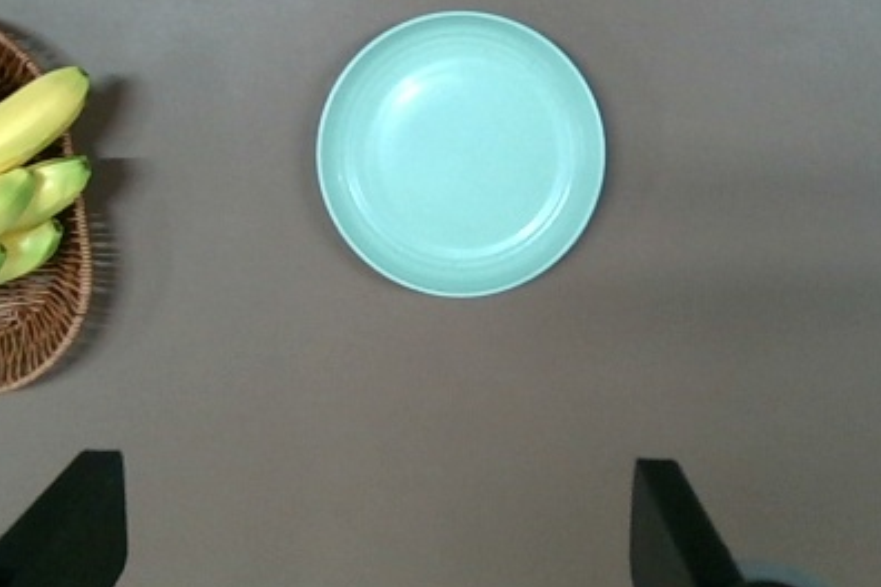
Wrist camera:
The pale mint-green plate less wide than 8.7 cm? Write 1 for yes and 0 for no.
0
